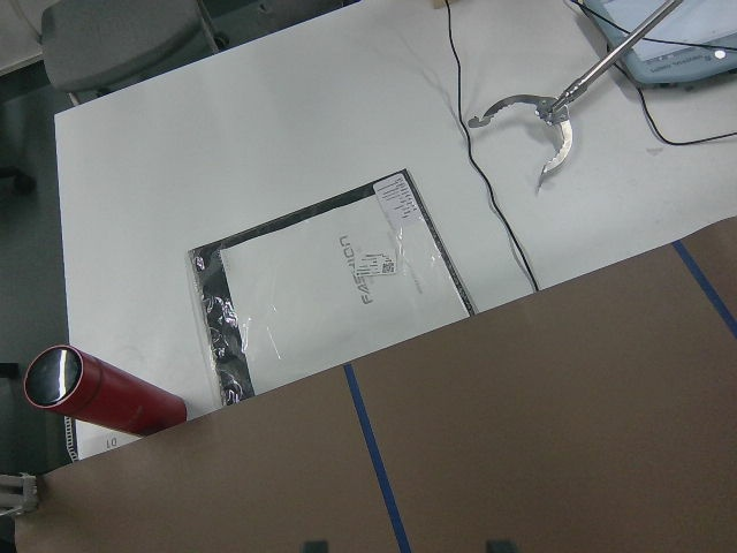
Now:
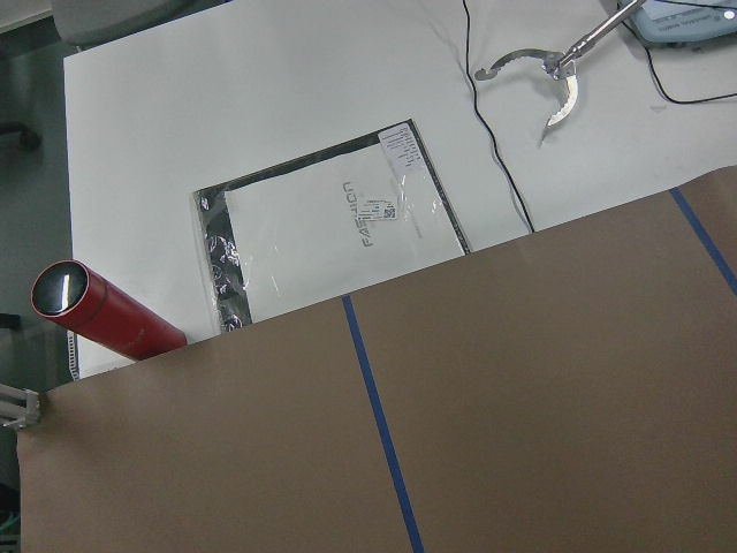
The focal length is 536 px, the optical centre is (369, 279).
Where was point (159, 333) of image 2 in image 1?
[158, 406]
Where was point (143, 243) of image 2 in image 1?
[139, 306]
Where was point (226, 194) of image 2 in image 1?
[221, 252]
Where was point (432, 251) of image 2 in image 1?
[433, 306]
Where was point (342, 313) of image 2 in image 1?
[344, 382]
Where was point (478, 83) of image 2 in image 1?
[471, 130]
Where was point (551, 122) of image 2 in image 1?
[547, 168]
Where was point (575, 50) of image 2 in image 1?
[567, 94]
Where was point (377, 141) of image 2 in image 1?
[372, 192]
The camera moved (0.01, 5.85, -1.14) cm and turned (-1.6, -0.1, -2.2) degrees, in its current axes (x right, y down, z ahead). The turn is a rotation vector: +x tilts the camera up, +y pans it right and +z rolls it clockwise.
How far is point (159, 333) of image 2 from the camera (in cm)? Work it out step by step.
In image 1: (158, 406)
Lens distortion: small
With the camera's turn undone = (158, 406) rotated by (1.6, 0.1, 2.2) degrees = (156, 382)
Parallax in y = 382 - 333 = 49 px
Pixels from centre = 382 - 279 = 103 px
Depth = (focal length * move down - pixels from centre * move ahead) / parallax = (536 * 5.85 - 103 * (-1.14)) / 49 = (3135.6 - (-117.42)) / 49 = 3253.02 / 49 = 66.4 cm
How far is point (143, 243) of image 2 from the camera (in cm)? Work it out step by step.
In image 1: (139, 306)
Lens distortion: small
With the camera's turn undone = (139, 306) rotated by (1.6, 0.1, 2.2) degrees = (140, 282)
Parallax in y = 282 - 243 = 39 px
Pixels from centre = 282 - 279 = 3 px
Depth = (focal length * move down - pixels from centre * move ahead) / parallax = (536 * 5.85 - 3 * (-1.14)) / 39 = (3135.6 - (-3.42)) / 39 = 3139.02 / 39 = 80.5 cm
